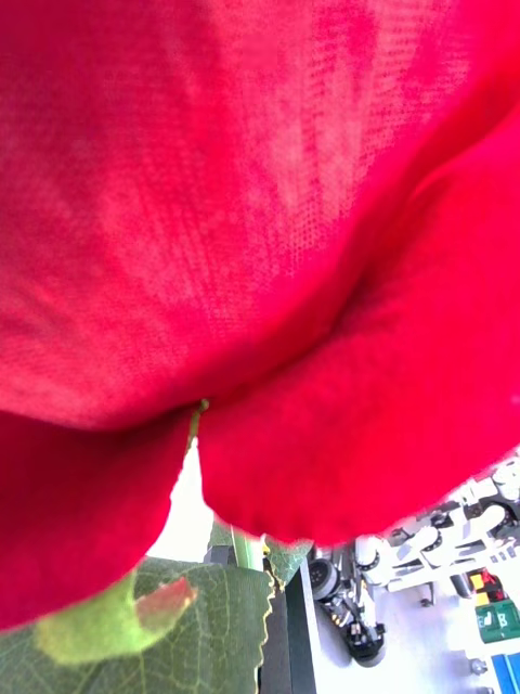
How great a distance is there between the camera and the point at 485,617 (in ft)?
9.683

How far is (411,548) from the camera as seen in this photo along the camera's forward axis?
85.24 inches

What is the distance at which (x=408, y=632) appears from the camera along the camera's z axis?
2880mm

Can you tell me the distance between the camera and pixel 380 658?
2.197 metres

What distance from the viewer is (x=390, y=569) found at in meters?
2.236

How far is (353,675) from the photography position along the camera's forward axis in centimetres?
212.4

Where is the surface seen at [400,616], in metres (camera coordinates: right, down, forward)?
(0.981, 1.854, 2.894)

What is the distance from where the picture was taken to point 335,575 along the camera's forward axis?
7.009ft

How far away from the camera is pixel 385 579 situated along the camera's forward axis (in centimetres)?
227.7

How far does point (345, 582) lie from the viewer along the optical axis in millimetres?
2204
